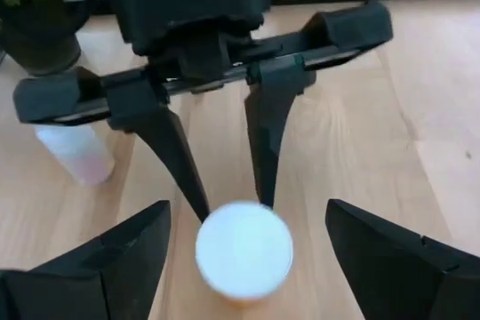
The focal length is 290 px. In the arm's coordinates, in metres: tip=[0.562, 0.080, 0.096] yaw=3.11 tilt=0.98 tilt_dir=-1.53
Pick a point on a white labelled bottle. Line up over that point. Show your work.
White labelled bottle: at (73, 142)
Spot straight below the gripper: (249, 239)
Gap right in the image: about -0.114 m
Gap up in the image: about 0.073 m
Image right, in the arm's axes = (cos(yaw), sin(yaw)) = (cos(3.11), sin(3.11)) = (-1.000, 0.032)
Image up, in the arm's axes = (-sin(yaw), cos(yaw)) = (-0.032, -1.000)
Move = gap right * image right + gap up * image up = -0.114 * (-1.000, 0.032) + 0.073 * (-0.032, -1.000) = (0.112, -0.077) m
New position = tip + move = (0.562, 0.080) + (0.112, -0.077) = (0.674, 0.003) m
Length of the move = sqrt(0.112^2 + (-0.077)^2) = 0.136 m
Already lined up (within 0.02 m)? 0.136 >= 0.02, so no
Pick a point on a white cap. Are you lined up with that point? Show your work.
White cap: at (243, 245)
Spot straight below the gripper: (249, 239)
Gap right in the image: about -0.003 m
Gap up in the image: about -0.003 m
Image right, in the arm's axes = (cos(yaw), sin(yaw)) = (cos(3.11), sin(3.11)) = (-1.000, 0.032)
Image up, in the arm's axes = (-sin(yaw), cos(yaw)) = (-0.032, -1.000)
Move = gap right * image right + gap up * image up = -0.003 * (-1.000, 0.032) + (-0.003) * (-0.032, -1.000) = (0.003, 0.003) m
New position = tip + move = (0.562, 0.080) + (0.003, 0.003) = (0.565, 0.083) m
Length of the move = sqrt(0.003^2 + 0.003^2) = 0.004 m
Lined up (within 0.02 m)? 0.004 < 0.02, so yes
